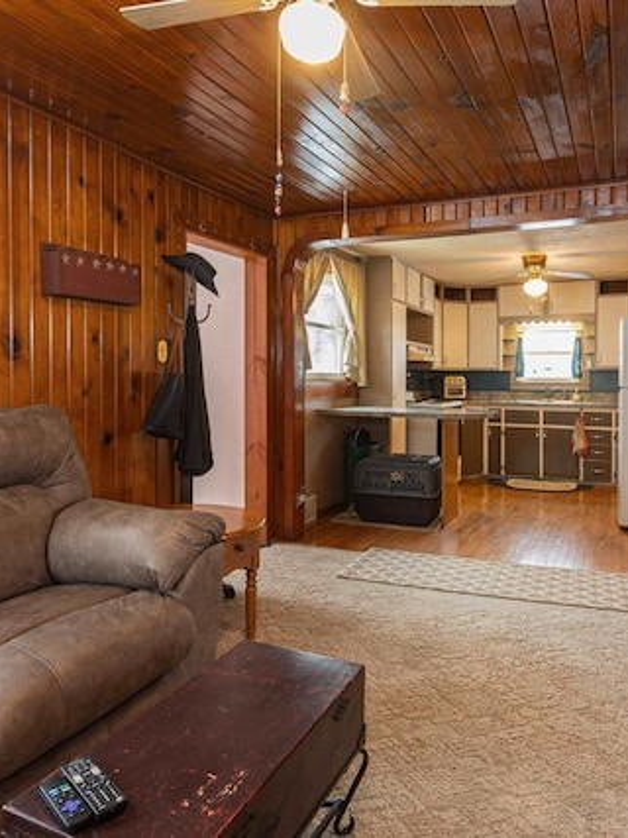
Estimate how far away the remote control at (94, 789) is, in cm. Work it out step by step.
Opposite edges: (76, 759), (115, 814)
Actual size parallel to the image plane ≈ 11.5 cm
Apparent size = √((115 - 76)² + (814 - 759)²) = 67 px
Focal length ≈ 630 px
Depth = focal length × actual size / apparent size = 630 × 11.5 / 67 = 108.1 cm
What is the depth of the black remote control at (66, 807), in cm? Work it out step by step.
Opposite edges: (48, 778), (83, 829)
Actual size parallel to the image plane ≈ 10.3 cm
Apparent size = √((83 - 48)² + (829 - 778)²) = 62 px
Depth = focal length × actual size / apparent size = 630 × 10.3 / 62 = 104.7 cm
